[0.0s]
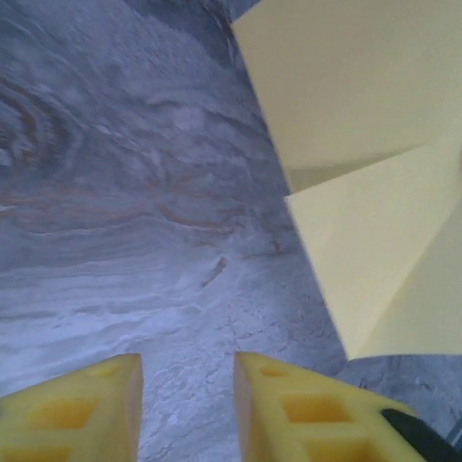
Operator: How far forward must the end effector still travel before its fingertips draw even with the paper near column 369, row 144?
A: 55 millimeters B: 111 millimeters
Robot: B
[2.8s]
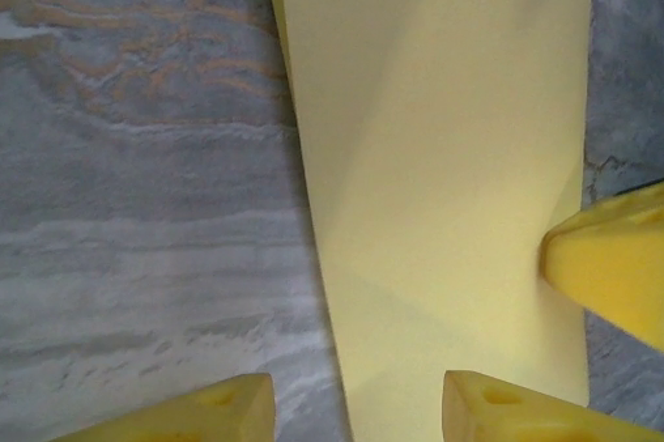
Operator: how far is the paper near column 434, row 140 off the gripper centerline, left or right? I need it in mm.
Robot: Right 18 millimeters
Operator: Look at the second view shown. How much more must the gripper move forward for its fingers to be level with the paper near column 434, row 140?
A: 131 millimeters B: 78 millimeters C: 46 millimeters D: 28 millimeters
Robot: C
